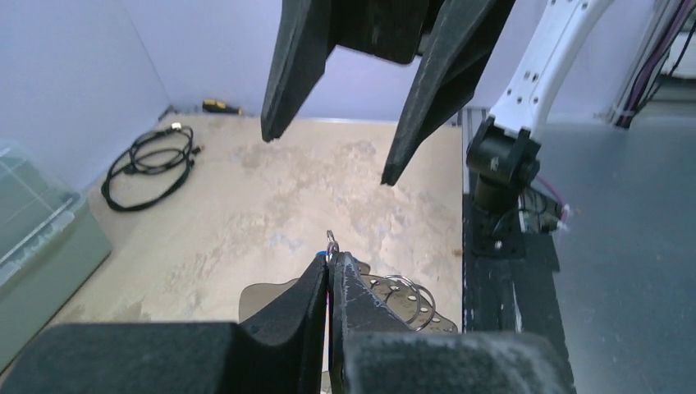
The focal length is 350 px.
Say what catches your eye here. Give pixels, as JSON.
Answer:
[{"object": "keyring", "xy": [399, 278]}]

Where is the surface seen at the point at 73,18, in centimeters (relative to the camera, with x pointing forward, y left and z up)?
(65.7, 52.7, 34.2)

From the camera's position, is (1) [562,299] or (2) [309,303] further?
(1) [562,299]

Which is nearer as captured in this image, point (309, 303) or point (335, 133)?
point (309, 303)

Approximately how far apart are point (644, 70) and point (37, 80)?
41.76 inches

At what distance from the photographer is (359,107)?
81.3 cm

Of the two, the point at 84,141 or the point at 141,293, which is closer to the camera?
the point at 141,293

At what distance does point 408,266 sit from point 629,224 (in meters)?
0.330

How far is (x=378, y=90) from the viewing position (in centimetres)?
77.4

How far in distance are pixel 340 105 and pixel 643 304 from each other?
65.1 cm

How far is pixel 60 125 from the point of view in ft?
2.135

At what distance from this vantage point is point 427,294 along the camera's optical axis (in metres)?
0.465

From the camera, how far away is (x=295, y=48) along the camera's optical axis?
4.71 inches

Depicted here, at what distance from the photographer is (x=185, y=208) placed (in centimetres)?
62.2

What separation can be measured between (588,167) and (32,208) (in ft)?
2.708

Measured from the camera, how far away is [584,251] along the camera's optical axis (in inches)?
19.00

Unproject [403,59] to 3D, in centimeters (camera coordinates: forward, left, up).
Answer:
(17.2, -2.4, 6.9)

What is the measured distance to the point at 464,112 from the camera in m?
0.763
